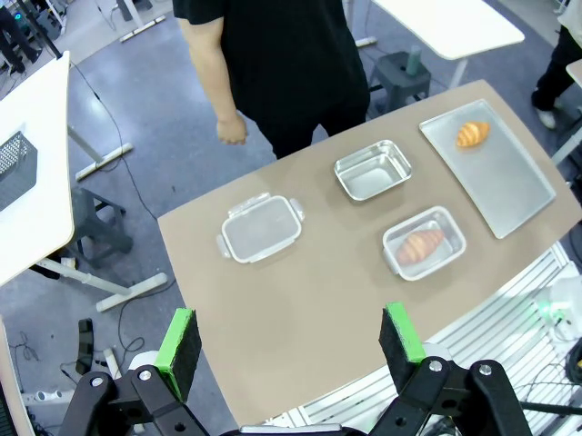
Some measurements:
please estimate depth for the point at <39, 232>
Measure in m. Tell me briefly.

0.901 m.

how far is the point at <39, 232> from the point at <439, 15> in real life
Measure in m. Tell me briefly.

Close to 1.787 m.

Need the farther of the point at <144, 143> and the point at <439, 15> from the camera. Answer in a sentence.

The point at <144, 143> is further away.

